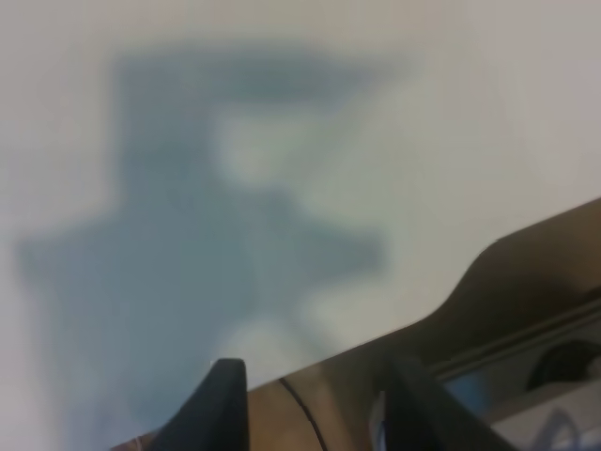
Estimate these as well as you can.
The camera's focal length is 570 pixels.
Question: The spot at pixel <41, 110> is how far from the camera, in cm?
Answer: 28.3 cm.

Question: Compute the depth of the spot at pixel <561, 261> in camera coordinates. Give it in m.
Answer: 0.686 m.

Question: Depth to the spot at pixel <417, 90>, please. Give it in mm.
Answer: 279 mm.

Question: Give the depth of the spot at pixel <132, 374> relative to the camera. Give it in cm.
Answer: 28.4 cm.

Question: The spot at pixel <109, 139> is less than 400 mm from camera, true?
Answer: Yes.

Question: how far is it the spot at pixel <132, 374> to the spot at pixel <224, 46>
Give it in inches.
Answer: 6.6 in.

